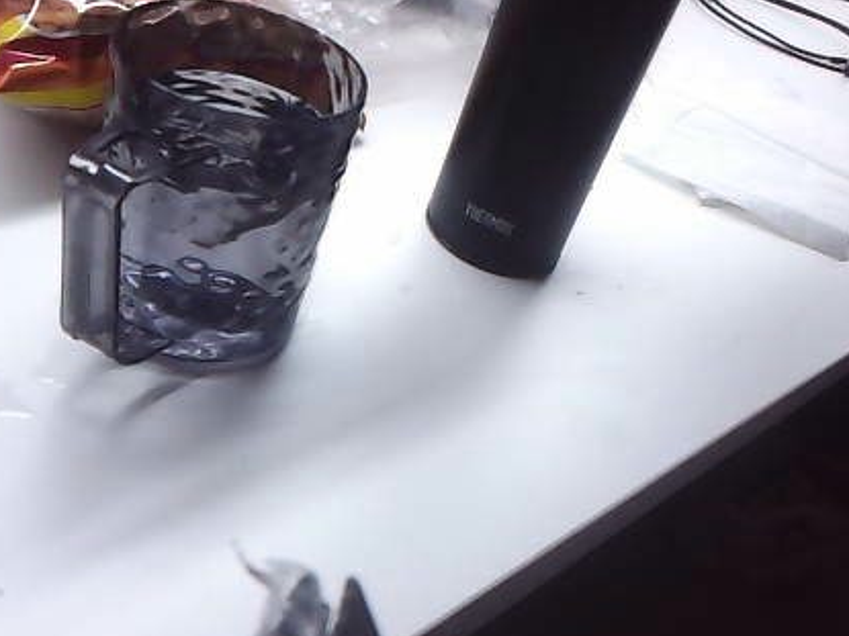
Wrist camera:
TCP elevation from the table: 13.5 centimeters
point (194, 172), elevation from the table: 7.7 centimeters
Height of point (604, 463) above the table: 0.0 centimeters
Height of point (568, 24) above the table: 11.2 centimeters
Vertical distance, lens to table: 21.9 centimeters
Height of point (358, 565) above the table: 0.0 centimeters
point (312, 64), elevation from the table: 8.7 centimeters
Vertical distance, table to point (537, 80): 8.7 centimeters
